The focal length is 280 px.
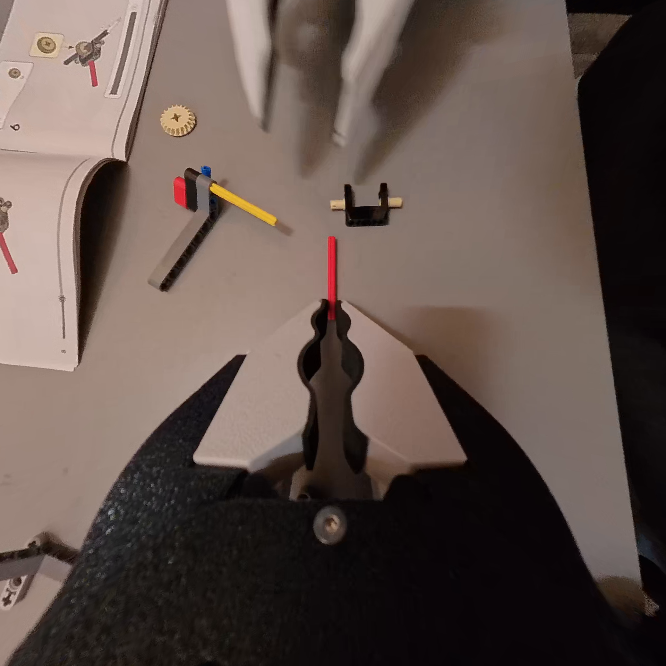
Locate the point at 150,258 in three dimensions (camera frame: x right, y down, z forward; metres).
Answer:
(-0.105, -0.043, 0.161)

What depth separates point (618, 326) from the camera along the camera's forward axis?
15.7cm

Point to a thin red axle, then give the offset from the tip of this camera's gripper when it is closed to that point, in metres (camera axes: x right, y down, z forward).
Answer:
[332,268], offset (0.000, -0.021, 0.001)

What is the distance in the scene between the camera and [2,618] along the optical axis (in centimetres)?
13.1

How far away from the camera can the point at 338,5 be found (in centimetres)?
18.7

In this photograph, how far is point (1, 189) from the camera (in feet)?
0.475

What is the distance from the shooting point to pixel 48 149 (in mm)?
170

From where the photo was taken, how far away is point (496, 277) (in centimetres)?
15.4

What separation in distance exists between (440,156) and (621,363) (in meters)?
0.156

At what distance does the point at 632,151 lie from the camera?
0.543 ft

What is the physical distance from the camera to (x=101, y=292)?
158 millimetres

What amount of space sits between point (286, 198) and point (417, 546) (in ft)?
0.560

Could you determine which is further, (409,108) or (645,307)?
(409,108)

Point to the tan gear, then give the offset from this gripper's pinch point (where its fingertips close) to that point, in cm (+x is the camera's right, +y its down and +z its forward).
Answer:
(178, 120), offset (-9.5, -11.6, 2.0)

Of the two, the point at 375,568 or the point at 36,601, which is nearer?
the point at 375,568

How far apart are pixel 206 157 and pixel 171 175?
0.079ft

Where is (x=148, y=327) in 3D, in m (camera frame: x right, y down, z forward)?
(-0.102, -0.003, 0.154)

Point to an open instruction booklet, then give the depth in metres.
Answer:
[54,180], 0.146 metres

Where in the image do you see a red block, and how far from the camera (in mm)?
(180, 191), 155 mm

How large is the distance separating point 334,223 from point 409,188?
50mm

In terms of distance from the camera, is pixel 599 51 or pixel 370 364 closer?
pixel 370 364
